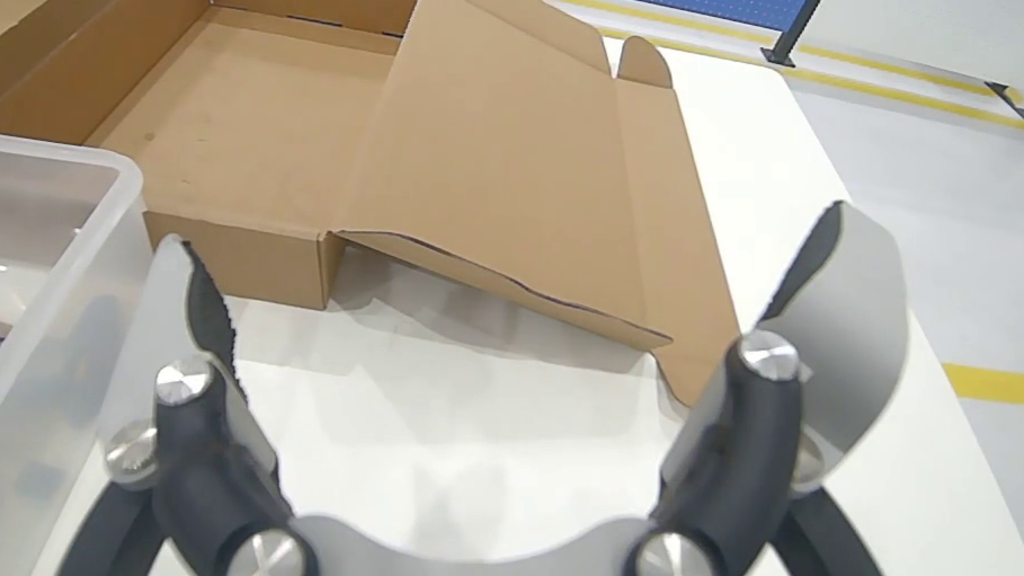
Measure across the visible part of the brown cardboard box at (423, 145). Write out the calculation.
Physical span ~ 48.2 cm
Opposite edges: (49, 56), (706, 213)
Apparent span = sqrt((706 - 49)**2 + (213 - 56)**2) = 675 px
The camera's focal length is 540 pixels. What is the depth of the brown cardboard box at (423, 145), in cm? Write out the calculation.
Distance from the camera = focal length * physical span / apparent span = 540 * 48.2 / 675 = 38.6 cm
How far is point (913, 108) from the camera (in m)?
2.285
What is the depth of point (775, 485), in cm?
6.8
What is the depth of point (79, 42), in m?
0.359
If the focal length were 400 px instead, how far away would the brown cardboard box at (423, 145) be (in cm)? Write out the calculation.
Distance from the camera = focal length * physical span / apparent span = 400 * 48.2 / 675 = 28.6 cm
